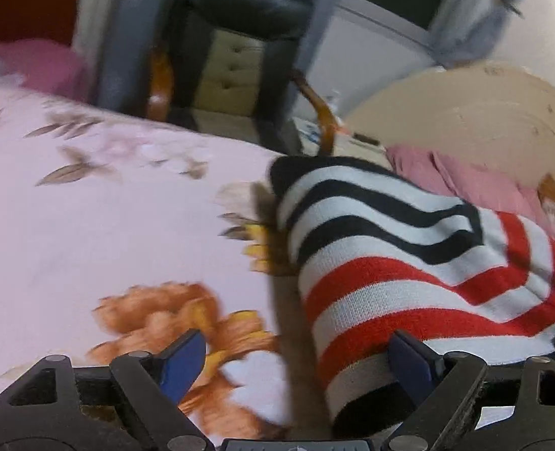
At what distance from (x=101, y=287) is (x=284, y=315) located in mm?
108

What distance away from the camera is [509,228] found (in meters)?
0.25

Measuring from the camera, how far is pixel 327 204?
0.709 ft

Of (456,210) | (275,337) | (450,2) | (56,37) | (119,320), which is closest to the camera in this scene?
(119,320)

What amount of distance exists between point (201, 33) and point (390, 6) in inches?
34.22

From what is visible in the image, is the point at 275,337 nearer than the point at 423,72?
Yes

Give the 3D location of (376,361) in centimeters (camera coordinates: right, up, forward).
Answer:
(3.9, -5.4, 13.9)

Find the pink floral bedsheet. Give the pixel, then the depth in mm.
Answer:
(20, 224), 190 mm

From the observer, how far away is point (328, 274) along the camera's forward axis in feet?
0.59

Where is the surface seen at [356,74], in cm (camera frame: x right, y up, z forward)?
(33.4, 66.0, 154.5)

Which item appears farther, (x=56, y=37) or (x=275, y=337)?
(x=56, y=37)

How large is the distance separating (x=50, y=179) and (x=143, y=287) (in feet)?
0.37

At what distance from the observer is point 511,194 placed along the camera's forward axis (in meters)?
1.71

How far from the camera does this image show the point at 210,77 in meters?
1.15

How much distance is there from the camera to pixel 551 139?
1.71 metres

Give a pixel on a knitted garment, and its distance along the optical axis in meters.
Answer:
[399,260], 0.192 meters

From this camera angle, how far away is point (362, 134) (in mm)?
1670

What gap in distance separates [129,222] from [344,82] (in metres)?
1.51

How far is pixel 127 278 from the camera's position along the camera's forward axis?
0.20m
